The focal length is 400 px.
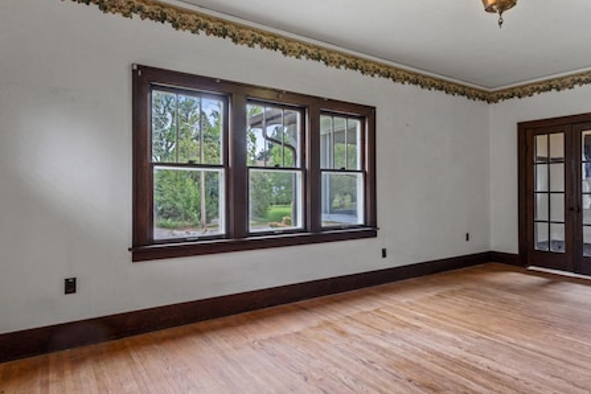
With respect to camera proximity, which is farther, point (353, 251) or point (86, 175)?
point (353, 251)

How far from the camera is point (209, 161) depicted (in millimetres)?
3896

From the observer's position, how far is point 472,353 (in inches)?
116

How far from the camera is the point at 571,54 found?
468 centimetres

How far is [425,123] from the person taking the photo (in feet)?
18.2

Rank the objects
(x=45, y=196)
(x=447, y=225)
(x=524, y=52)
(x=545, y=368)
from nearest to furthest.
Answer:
(x=545, y=368) → (x=45, y=196) → (x=524, y=52) → (x=447, y=225)

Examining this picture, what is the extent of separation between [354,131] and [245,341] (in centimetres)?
283

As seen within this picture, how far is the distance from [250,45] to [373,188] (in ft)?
7.22

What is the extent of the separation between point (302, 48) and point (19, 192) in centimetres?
291

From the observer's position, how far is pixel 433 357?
114 inches

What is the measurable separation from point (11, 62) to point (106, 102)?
0.63 meters

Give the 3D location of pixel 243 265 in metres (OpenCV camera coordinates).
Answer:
(-0.49, 0.66, 4.04)

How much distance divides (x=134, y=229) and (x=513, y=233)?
215 inches

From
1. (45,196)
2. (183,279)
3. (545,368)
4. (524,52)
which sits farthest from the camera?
(524,52)

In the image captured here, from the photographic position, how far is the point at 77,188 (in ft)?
10.6

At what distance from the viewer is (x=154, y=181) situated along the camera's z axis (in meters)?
3.60

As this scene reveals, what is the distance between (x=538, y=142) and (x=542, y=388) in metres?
4.48

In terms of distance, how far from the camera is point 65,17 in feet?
10.5

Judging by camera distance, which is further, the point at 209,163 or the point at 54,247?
the point at 209,163

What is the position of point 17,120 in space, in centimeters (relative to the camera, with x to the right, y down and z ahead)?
(-197, -55, 305)

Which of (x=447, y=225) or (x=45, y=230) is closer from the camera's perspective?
(x=45, y=230)

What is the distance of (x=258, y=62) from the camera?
4.10 metres

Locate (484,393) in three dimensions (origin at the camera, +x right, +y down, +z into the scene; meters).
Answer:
(1.14, 1.17, 2.37)
